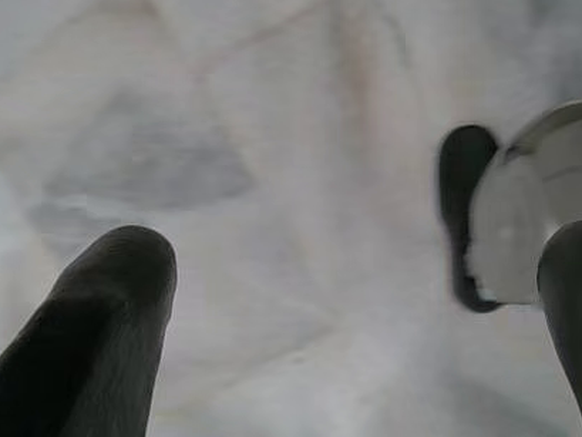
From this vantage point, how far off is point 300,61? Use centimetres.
60.0 cm.
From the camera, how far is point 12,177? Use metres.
0.653 m.
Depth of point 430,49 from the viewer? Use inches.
23.3 in.
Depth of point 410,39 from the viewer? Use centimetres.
59.4 cm.
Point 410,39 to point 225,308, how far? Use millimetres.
352 mm.
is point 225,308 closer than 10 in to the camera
No.
